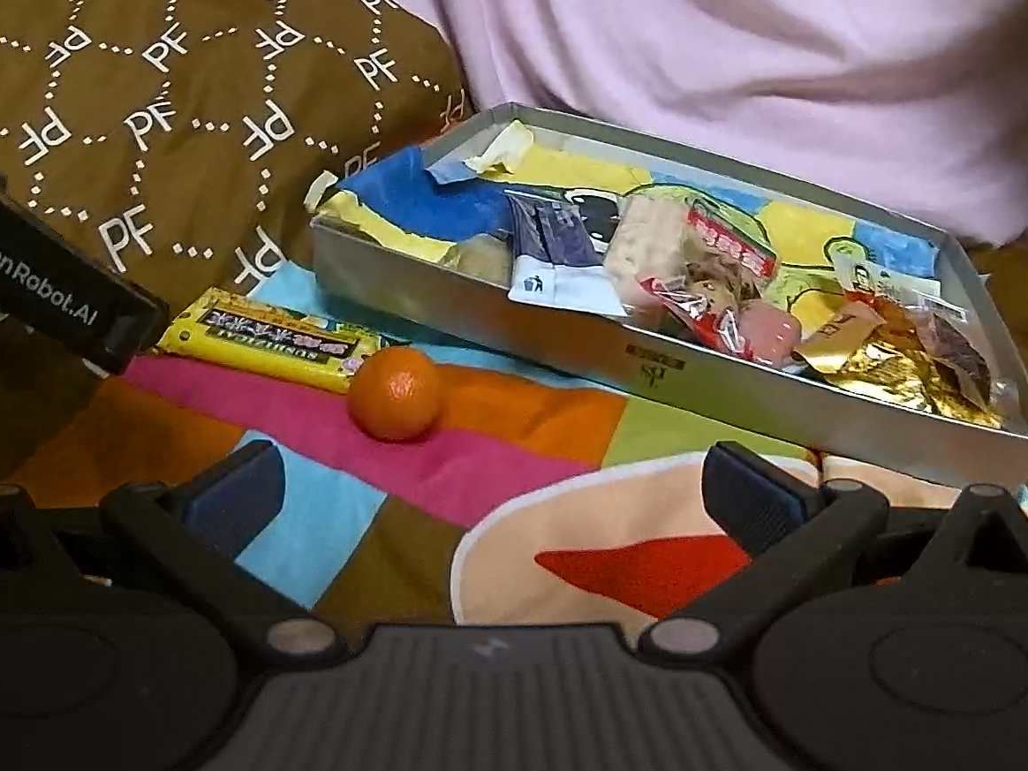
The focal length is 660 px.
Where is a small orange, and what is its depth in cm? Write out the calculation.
Pixel: (396, 393)
Endpoints: (387, 442), (403, 347)
Size in the image = sqrt((403 - 387)^2 + (442 - 347)^2) = 96 px
Physical size: about 3.6 cm
Distance = focal length * physical size / size in the image = 660 * 3.6 / 96 = 24.8 cm
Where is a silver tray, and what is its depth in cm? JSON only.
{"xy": [754, 396], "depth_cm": 24.2}
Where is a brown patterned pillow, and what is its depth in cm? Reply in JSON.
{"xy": [135, 91], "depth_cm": 34.3}
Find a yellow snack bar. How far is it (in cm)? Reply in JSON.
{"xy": [268, 340], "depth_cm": 28.0}
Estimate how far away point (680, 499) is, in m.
0.226
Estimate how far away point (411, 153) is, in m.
0.378
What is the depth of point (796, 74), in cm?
43.8
